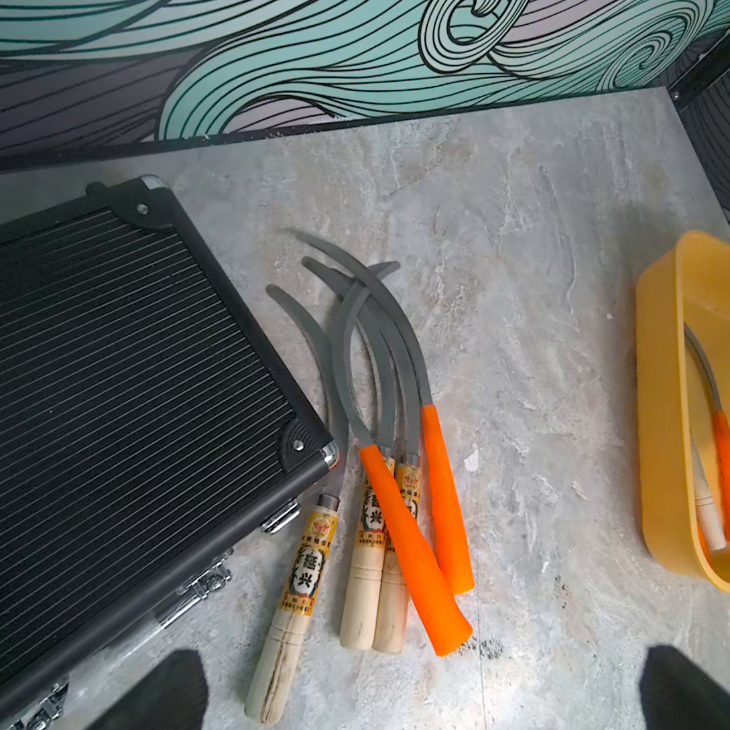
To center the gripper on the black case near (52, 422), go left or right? left
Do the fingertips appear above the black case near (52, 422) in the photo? no
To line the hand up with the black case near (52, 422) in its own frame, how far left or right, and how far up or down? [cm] left 19.1 / down 2.4
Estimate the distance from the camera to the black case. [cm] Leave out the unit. 23.3
